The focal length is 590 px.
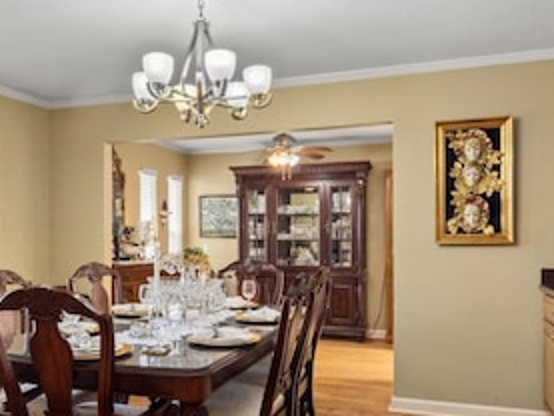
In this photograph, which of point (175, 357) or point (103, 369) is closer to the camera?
point (103, 369)

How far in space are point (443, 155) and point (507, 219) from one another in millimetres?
612

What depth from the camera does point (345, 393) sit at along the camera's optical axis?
471 centimetres

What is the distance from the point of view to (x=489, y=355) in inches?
161

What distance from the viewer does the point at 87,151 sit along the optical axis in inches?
201

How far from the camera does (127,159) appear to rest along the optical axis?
6.82m

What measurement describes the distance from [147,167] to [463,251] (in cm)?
427

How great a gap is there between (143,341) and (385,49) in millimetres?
2489

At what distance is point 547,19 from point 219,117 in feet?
7.77

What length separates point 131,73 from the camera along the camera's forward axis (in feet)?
14.2

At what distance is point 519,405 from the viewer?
402 cm

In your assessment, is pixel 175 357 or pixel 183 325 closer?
pixel 175 357

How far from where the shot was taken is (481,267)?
13.6 feet

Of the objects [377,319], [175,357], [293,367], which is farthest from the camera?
[377,319]

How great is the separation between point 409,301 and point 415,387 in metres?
0.62

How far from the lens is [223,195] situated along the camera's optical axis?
26.6 feet

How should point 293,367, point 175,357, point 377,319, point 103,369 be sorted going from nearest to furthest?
point 103,369 < point 175,357 < point 293,367 < point 377,319

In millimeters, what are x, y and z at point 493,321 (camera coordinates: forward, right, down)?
(4113, 1481, 789)

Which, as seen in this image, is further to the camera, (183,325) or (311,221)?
(311,221)

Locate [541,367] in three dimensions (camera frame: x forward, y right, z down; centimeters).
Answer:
(399, 176, 107)

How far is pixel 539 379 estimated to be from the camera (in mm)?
3999

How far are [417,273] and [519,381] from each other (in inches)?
38.6

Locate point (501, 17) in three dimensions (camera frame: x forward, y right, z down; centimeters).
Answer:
(344, 125, -106)
